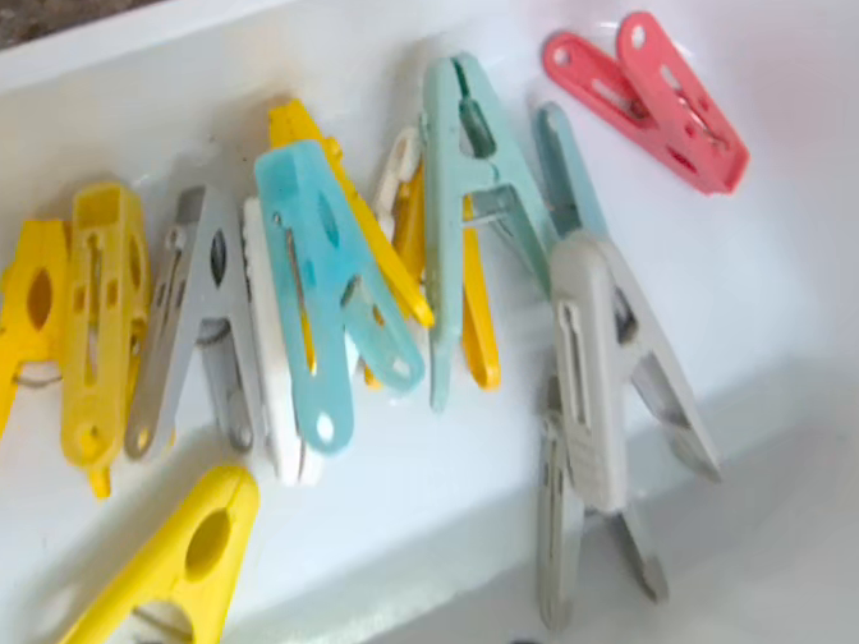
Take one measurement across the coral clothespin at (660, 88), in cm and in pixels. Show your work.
Actual span ≈ 2.3 cm
Edges: (625, 136), (685, 57)
Span in the image = √((685 - 625)² + (136 - 57)²) = 99 px
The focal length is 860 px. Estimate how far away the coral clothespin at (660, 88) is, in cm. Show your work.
Distance from the camera = focal length · actual span / span in the image = 860 · 2.3 / 99 = 20.0 cm
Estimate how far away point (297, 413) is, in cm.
17.0
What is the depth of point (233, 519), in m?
0.18
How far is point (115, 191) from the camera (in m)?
0.18
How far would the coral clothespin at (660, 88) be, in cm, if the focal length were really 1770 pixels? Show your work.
Distance from the camera = focal length · actual span / span in the image = 1770 · 2.3 / 99 = 41.1 cm
